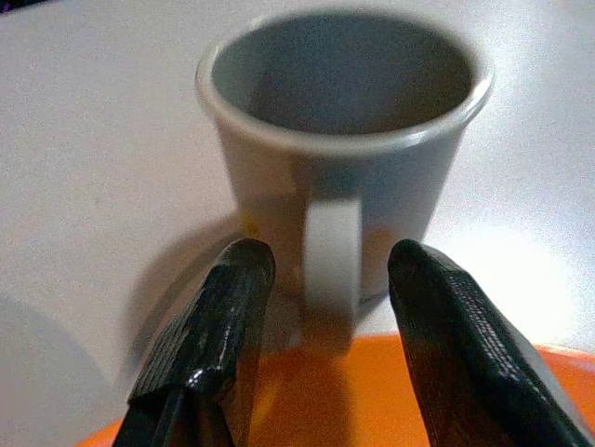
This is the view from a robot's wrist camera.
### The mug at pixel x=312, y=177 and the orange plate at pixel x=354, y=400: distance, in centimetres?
7

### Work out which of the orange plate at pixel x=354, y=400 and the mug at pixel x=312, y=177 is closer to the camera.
mug

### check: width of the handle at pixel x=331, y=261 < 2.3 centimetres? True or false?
True.

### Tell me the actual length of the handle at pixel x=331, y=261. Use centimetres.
4

